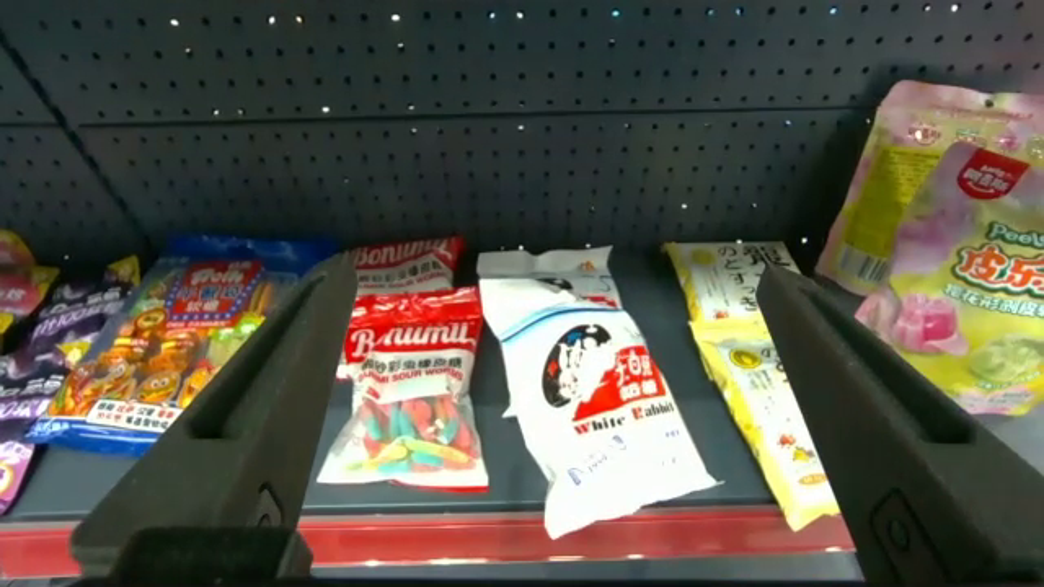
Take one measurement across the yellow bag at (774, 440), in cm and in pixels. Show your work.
Physical span ≈ 17.5 cm
Opposite edges: (728, 330), (808, 521)
Apparent span = √((808 - 728)² + (521 - 330)²) = 207 px
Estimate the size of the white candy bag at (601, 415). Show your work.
Physical span ≈ 18.3 cm
Opposite edges: (561, 289), (633, 512)
Apparent span = √((633 - 561)² + (512 - 289)²) = 234 px
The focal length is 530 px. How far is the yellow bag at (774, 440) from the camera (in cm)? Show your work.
Distance from the camera = focal length × physical span / apparent span = 530 × 17.5 / 207 = 44.8 cm
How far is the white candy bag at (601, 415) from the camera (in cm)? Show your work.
Distance from the camera = focal length × physical span / apparent span = 530 × 18.3 / 234 = 41.4 cm
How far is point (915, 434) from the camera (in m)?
0.08
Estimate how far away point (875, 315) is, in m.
0.48
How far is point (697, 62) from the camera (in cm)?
45.1
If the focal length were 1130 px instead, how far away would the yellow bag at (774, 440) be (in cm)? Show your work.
Distance from the camera = focal length × physical span / apparent span = 1130 × 17.5 / 207 = 95.5 cm
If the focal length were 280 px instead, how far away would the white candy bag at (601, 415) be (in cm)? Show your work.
Distance from the camera = focal length × physical span / apparent span = 280 × 18.3 / 234 = 21.9 cm
